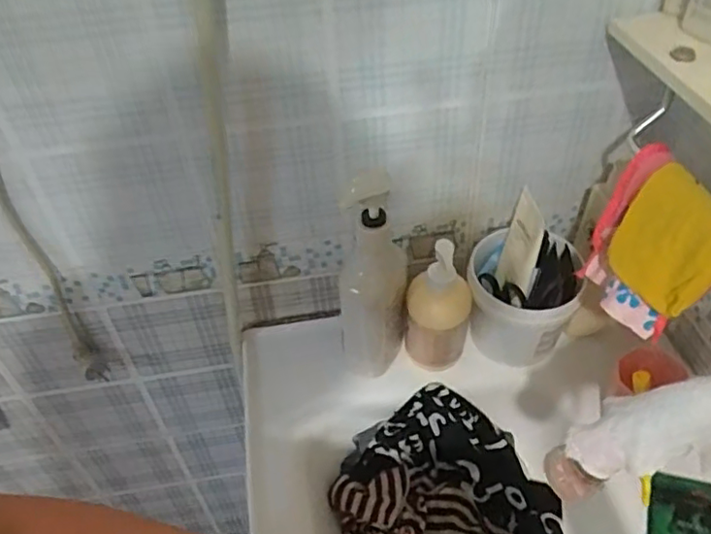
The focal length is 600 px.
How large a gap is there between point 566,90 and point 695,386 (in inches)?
13.82

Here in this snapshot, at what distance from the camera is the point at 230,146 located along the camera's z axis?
61.8 cm

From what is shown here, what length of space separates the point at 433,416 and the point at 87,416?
0.512m

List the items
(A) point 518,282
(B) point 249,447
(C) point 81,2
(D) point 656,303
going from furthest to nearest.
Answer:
(B) point 249,447 > (A) point 518,282 > (C) point 81,2 > (D) point 656,303

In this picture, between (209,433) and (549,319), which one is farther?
(209,433)

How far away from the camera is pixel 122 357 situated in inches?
31.63

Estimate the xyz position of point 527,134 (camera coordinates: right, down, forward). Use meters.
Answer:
(0.179, -0.138, 0.628)

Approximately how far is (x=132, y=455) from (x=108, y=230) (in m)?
0.460

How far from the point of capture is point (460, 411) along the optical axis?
2.347ft

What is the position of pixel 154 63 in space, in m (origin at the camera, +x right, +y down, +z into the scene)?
(-0.181, -0.183, 0.547)

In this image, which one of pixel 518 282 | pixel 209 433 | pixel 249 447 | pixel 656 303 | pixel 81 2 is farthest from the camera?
pixel 209 433

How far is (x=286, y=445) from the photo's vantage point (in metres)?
0.704

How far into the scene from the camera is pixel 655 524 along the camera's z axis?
567mm

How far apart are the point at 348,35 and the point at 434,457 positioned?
50.0 centimetres

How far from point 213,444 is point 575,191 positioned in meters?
0.668

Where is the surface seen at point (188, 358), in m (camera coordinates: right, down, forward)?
(-0.227, 0.125, 0.824)

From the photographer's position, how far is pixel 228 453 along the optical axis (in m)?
0.989

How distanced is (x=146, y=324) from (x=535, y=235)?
0.486 meters

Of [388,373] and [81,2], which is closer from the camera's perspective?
[81,2]

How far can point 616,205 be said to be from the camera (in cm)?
50.6

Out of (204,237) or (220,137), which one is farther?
(204,237)

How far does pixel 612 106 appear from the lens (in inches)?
24.13

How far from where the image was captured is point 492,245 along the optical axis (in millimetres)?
709
